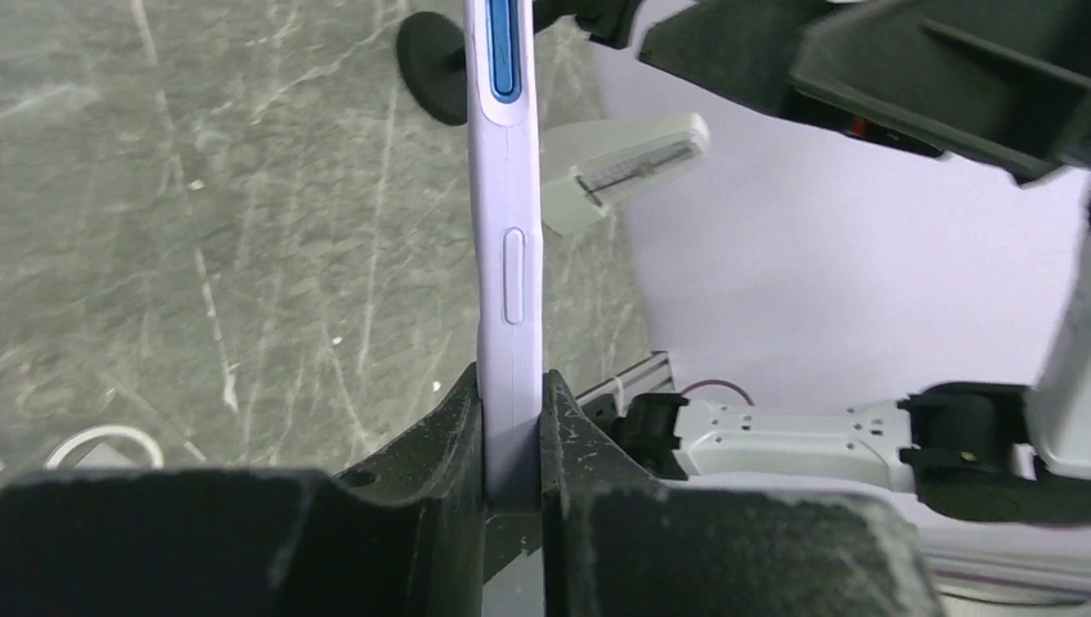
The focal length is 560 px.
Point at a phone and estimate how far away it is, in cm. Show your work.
Position in the image: (502, 106)
Opposite edges: (477, 256), (542, 254)
Size in the image = √((542 − 477)² + (256 − 254)²) = 65 px
Actual size ≈ 1.2 cm
Distance from the camera = focal length × actual size ÷ size in the image = 560 × 1.2 ÷ 65 = 10.3 cm
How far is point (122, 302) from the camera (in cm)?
32.2
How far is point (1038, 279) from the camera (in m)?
0.605
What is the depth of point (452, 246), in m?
0.541
